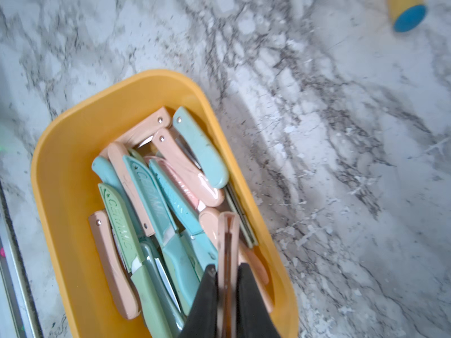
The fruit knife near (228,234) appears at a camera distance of 0.077 meters.
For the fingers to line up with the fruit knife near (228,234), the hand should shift 0.002 meters right.
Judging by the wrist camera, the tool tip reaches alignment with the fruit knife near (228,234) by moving up.
